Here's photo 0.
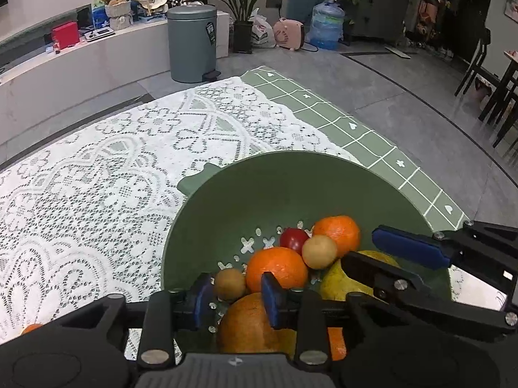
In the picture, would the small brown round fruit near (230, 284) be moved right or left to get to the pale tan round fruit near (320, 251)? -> right
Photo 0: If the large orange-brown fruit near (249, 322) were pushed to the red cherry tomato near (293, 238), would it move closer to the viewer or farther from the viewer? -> farther
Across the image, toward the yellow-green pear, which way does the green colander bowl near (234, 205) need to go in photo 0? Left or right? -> right
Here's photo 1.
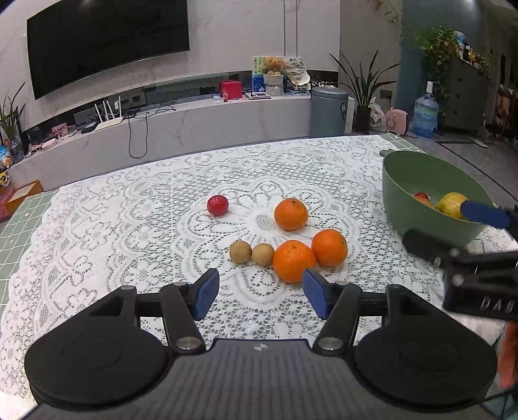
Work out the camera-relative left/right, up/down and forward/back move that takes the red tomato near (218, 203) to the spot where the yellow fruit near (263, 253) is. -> 63 mm to the right / 59 mm down / 76 mm back
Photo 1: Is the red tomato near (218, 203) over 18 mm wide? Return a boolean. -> true
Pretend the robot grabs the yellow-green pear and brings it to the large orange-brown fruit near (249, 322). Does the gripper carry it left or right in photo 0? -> left
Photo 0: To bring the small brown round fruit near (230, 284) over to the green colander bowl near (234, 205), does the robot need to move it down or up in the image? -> up
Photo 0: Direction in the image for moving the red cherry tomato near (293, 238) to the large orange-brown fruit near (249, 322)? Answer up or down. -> down
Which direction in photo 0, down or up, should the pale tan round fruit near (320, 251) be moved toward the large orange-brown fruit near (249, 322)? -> down
